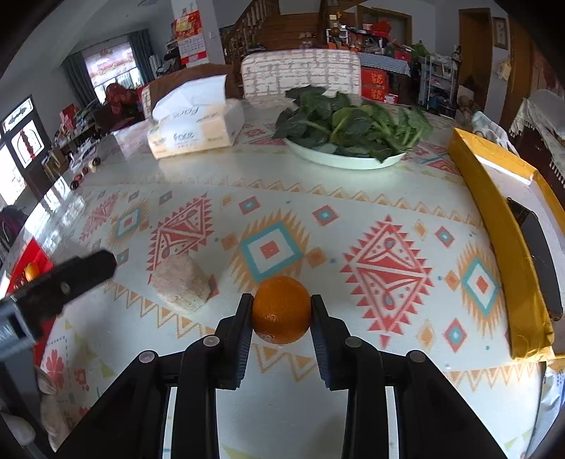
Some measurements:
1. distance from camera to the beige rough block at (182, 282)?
122 mm
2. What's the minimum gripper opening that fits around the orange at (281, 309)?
29 mm
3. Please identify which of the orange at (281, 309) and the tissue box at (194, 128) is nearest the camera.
The orange
